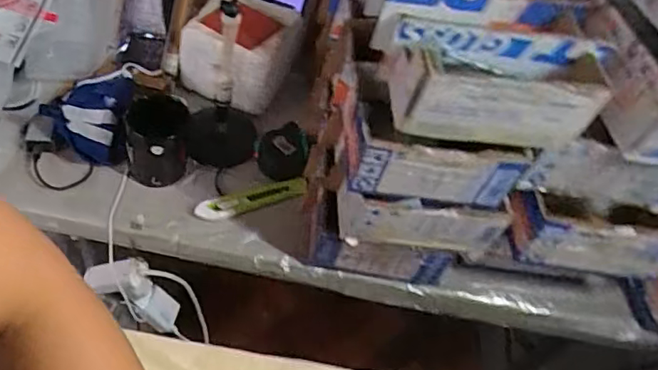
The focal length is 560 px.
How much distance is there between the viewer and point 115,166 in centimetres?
71.7

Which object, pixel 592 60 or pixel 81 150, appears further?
pixel 81 150

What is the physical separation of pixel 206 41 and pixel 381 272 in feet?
1.321

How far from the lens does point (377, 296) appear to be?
73.6 cm

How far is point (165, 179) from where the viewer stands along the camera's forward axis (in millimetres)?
705

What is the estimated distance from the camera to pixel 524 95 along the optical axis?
49.0 cm

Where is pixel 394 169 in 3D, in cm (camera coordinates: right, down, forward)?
(5.7, -1.5, 54.5)

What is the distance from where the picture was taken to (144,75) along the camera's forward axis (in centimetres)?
79.7

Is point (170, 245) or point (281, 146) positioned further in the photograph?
point (281, 146)

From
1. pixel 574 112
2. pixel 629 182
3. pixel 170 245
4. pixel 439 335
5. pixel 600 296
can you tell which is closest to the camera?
pixel 574 112

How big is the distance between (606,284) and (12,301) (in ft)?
2.312

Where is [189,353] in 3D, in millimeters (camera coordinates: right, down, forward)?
(-118, 141, 459)

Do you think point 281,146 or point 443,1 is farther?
point 281,146

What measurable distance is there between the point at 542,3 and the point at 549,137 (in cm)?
12.8

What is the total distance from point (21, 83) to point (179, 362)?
1.915 ft

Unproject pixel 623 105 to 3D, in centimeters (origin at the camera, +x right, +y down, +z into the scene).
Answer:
(25.7, -7.3, 56.1)

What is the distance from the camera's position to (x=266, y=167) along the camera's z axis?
77.0 cm

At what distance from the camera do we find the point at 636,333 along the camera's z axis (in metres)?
0.753

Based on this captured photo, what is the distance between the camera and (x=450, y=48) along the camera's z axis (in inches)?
20.54

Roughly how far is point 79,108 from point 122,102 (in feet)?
0.201

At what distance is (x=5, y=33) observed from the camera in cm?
70.1

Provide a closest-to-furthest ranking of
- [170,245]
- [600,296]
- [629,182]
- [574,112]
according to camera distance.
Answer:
[574,112] < [629,182] < [170,245] < [600,296]

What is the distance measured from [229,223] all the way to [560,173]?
37.5 cm
